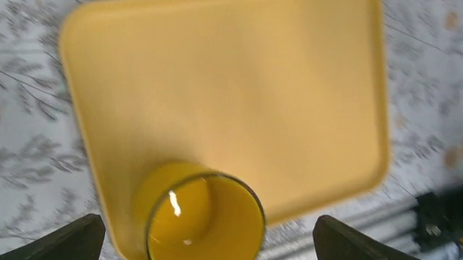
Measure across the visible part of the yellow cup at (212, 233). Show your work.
Real size ≈ 8.8 cm
Edge pixels: (143, 247), (265, 224)
Size in the image = √((265 - 143)² + (247 - 224)²) = 124 px
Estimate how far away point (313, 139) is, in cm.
36.1
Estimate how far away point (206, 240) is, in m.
0.321
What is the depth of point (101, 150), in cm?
28.8
